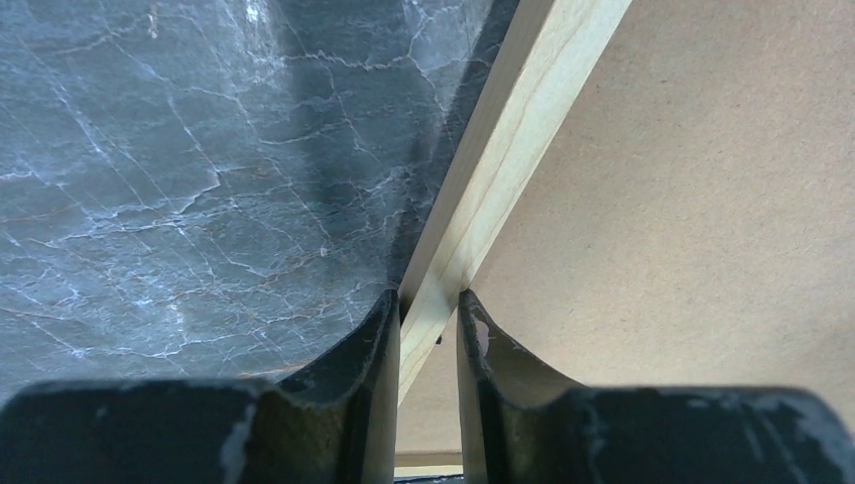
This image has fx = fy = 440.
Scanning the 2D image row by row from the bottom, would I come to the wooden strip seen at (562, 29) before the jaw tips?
no

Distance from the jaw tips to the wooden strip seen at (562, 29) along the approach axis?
0.7 cm

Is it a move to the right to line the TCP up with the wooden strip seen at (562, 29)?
yes

